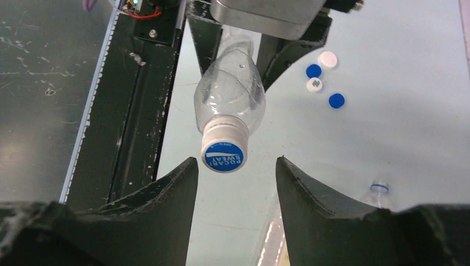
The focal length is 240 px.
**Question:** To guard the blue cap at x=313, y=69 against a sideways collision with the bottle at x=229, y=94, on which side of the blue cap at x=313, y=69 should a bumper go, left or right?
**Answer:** Left.

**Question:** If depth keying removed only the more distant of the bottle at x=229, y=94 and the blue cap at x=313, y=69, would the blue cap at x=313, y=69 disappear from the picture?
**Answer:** Yes.

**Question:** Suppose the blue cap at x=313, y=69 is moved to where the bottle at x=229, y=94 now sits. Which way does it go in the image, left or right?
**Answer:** Left.

